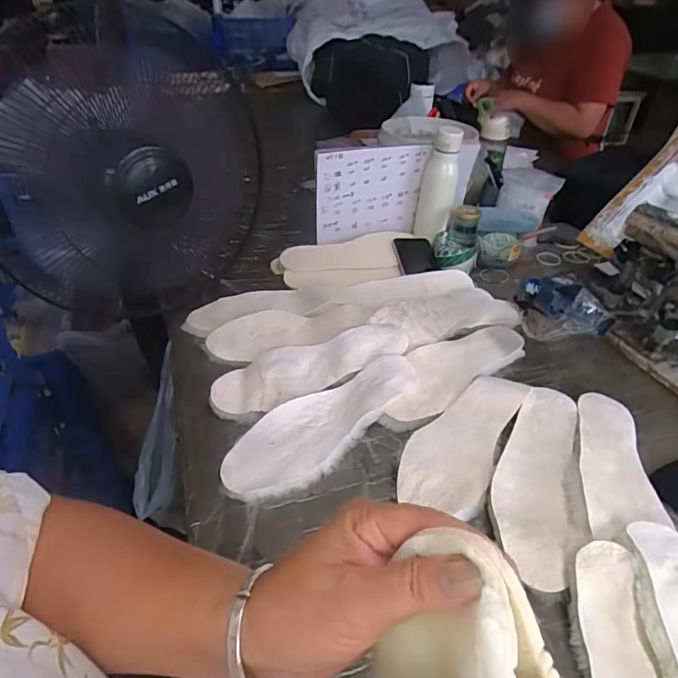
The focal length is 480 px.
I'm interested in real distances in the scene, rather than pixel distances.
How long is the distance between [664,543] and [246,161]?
0.755 meters

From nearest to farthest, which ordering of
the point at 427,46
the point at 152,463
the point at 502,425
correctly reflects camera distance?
the point at 502,425 → the point at 152,463 → the point at 427,46

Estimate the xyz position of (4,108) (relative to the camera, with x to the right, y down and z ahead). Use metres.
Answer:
(-0.811, -0.560, 1.152)

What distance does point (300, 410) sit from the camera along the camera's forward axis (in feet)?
1.920

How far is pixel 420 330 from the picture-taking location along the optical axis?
0.711 metres

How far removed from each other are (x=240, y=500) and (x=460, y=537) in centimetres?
34.5

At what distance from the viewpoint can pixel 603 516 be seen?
1.568 feet

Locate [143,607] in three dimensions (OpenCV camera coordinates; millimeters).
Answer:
(-106, 146, 258)

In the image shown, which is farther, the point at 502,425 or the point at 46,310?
the point at 46,310

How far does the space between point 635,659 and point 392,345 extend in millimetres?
412

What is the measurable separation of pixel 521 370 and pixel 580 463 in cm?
19.8

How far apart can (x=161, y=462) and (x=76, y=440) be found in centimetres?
49.8

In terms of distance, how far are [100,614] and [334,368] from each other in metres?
0.421

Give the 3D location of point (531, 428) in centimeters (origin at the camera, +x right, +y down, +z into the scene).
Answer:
(23.8, 11.1, 58.8)

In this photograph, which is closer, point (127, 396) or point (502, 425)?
point (502, 425)

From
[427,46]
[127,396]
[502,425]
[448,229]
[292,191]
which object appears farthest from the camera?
[427,46]

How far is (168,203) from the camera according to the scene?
0.707m

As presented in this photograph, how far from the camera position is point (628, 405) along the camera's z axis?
2.112 feet

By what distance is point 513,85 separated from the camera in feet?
5.040

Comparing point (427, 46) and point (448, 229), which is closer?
point (448, 229)

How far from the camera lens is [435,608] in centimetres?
20.0

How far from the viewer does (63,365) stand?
0.997 meters

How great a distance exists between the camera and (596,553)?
0.432 metres
